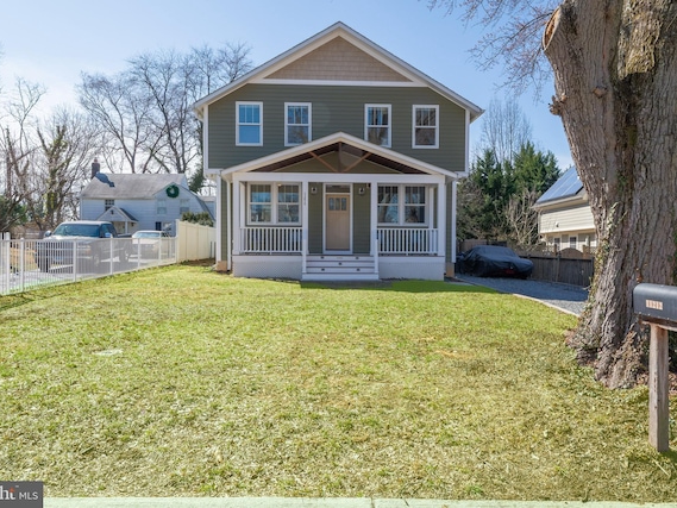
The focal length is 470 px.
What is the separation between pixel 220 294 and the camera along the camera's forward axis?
1015 cm

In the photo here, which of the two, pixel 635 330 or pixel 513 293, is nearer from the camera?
pixel 635 330

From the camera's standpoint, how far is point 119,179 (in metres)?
38.9

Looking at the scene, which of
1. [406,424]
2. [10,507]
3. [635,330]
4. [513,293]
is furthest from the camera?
[513,293]

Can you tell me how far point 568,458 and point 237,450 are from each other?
211cm

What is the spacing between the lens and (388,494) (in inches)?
101

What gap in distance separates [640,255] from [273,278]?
427 inches

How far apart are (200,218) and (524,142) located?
25.0 metres

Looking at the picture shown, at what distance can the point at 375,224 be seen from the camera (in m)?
14.0

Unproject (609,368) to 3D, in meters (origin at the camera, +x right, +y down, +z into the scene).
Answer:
(2.44, 1.03, 4.20)

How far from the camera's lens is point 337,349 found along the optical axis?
546 cm

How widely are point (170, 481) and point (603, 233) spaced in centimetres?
416

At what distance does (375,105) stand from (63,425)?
1479cm

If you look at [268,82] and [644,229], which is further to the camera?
[268,82]

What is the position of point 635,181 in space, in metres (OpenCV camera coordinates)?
(2.66, -0.65, 4.17)

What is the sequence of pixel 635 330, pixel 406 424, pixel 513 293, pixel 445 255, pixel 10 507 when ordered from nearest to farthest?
pixel 10 507 → pixel 406 424 → pixel 635 330 → pixel 513 293 → pixel 445 255

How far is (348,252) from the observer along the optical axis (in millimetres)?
15990

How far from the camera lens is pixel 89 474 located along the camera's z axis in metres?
2.75

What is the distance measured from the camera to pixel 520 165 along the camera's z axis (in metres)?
30.9

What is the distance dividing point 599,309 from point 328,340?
3008 mm

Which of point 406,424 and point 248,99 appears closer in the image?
point 406,424

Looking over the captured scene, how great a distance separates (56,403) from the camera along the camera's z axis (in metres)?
3.73

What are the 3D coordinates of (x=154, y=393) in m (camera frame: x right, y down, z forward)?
(-1.56, 1.18, 3.97)
